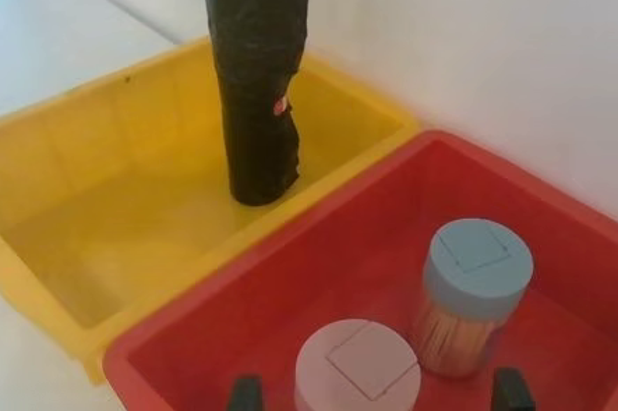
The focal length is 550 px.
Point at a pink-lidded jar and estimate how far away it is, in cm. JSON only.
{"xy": [356, 365], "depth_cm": 21.8}
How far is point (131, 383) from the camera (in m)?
0.220
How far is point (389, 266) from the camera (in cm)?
36.0
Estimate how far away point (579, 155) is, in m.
0.312
